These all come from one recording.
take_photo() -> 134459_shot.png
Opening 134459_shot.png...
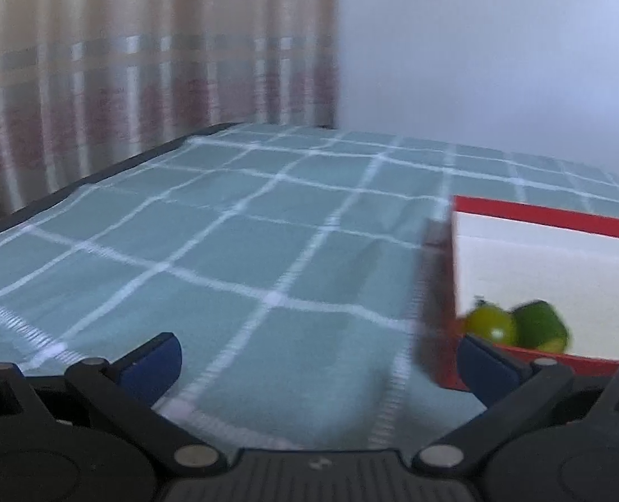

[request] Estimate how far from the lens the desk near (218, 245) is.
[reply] 31.8 cm, roughly.
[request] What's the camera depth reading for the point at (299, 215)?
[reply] 36.8 cm.
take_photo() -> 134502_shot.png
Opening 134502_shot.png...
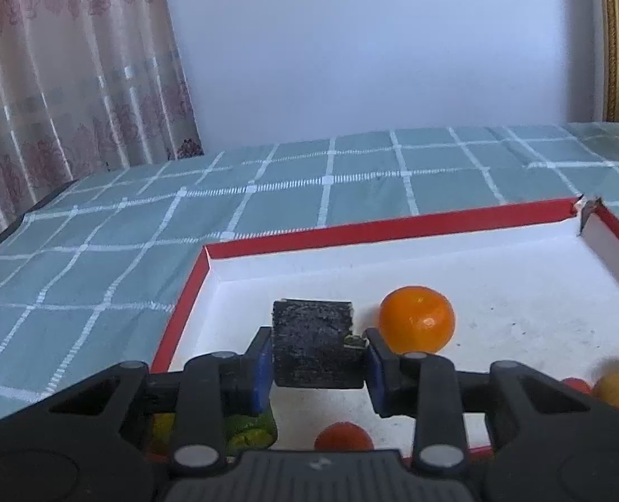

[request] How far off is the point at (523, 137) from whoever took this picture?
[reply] Close to 52.6 cm.
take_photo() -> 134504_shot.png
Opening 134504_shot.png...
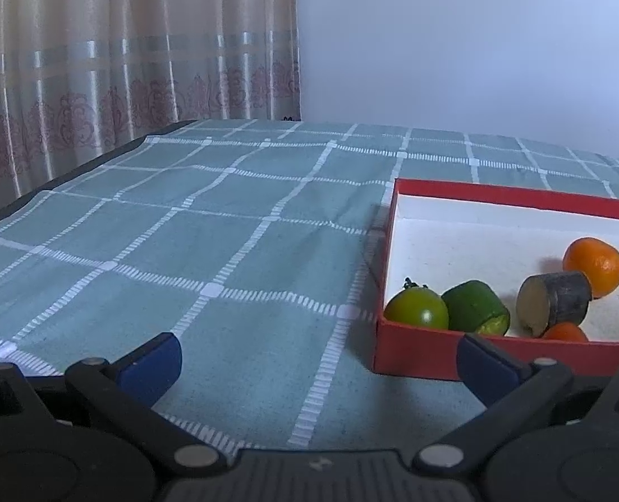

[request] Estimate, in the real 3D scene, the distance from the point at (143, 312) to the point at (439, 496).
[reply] Estimated: 22.1 cm.
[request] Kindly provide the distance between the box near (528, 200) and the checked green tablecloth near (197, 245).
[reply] It comes to 27.2 cm.
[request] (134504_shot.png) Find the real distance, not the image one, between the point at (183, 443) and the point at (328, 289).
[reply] 19.6 cm or so.
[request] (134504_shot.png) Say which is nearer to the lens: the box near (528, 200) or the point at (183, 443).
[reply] Going with the point at (183, 443).
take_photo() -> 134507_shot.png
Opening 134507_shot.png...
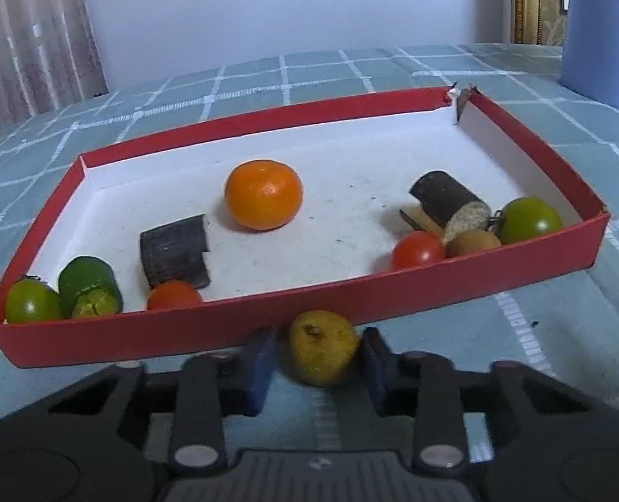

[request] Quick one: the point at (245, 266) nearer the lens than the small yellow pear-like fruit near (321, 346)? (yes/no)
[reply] No
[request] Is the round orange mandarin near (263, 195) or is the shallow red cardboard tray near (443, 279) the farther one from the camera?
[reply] The round orange mandarin is deeper.
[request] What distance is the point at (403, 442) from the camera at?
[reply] Maybe 13.4 cm.
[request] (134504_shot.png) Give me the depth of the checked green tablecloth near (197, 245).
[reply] Looks like 31.0 cm.
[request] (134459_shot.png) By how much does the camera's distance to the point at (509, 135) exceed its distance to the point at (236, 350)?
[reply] Roughly 83.0 cm farther from the camera.
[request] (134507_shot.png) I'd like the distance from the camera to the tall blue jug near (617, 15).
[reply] It's about 30.5 cm away.
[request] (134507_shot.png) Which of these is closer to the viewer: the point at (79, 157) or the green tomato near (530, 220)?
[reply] The green tomato near (530, 220), it seems.
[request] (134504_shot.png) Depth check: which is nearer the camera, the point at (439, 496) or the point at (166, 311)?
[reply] The point at (439, 496), it seems.
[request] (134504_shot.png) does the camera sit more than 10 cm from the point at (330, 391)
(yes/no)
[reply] Yes
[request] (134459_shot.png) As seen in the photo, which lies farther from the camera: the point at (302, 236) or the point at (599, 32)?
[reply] I'd go with the point at (599, 32).
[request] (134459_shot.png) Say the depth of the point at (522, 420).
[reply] 6.8 cm or so.
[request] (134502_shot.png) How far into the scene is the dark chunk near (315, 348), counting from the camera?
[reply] 13.8 cm from the camera.
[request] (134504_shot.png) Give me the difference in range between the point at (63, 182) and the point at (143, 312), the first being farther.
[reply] The point at (63, 182) is farther by 21.9 cm.
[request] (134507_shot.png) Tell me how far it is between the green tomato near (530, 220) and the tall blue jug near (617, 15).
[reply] That's roughly 35.6 cm.
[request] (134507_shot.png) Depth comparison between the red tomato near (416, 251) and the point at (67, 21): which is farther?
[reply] The point at (67, 21) is further.
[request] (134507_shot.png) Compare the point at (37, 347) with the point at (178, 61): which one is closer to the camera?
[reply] Pretty sure it's the point at (37, 347).
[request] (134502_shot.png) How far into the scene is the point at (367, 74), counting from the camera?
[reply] It's roughly 103.1 cm from the lens.
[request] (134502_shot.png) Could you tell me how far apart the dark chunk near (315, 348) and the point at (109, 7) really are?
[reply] Just about 122.3 cm.
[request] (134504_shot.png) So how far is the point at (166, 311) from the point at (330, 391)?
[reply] About 11.2 cm.
